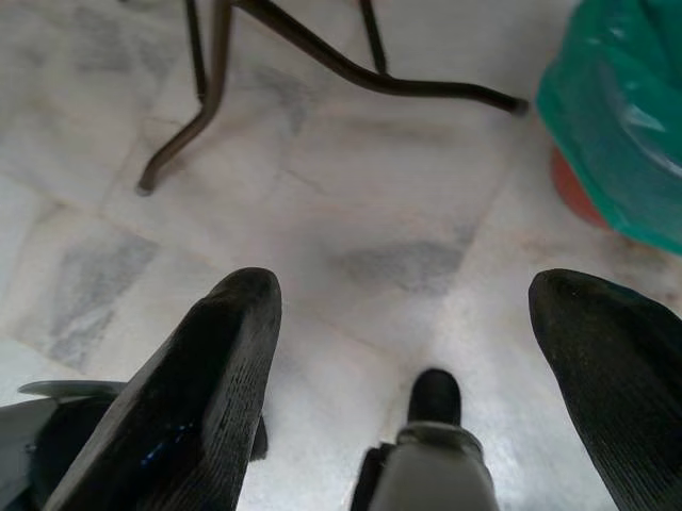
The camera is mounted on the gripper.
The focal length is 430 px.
the surface at 123,343 to the surface at 465,172 dist	615 millimeters.
which farther the surface at 596,330 or the surface at 465,172	The surface at 465,172.
farther from viewpoint the surface at 654,385 vs the surface at 123,343	The surface at 123,343.
distance the surface at 48,180 to the surface at 654,385	991 millimeters.
